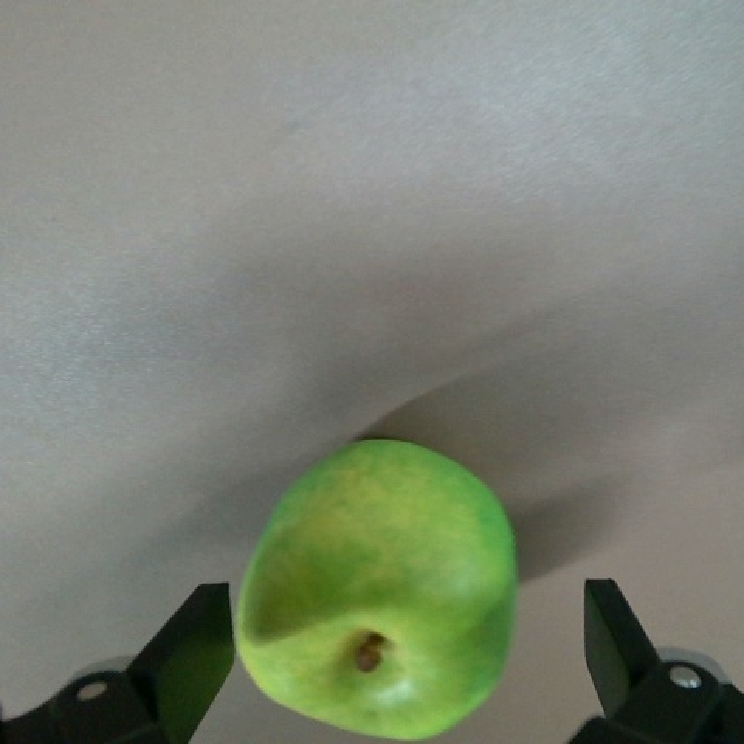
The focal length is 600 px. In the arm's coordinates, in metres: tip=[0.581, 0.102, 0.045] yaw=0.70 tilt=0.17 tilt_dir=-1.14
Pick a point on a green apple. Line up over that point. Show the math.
Green apple: pixel (380, 586)
Spot straight below the gripper: (409, 592)
Offset right in the image: about -0.005 m
Offset up in the image: about 0.014 m
Image right, in the arm's axes = (cos(yaw), sin(yaw)) = (cos(0.70), sin(0.70)) = (0.765, 0.644)
Image up, in the arm's axes = (-sin(yaw), cos(yaw)) = (-0.644, 0.765)
Move = offset right * image right + offset up * image up = -0.005 * (0.765, 0.644) + 0.014 * (-0.644, 0.765) = (-0.013, 0.007) m
Goal = tip + move = (0.581, 0.102) + (-0.013, 0.007) = (0.568, 0.109) m
Length of the move = sqrt((-0.013)^2 + 0.007^2) = 0.015 m
Lined up before the move (within 0.02 m)? 0.015 < 0.02, so yes
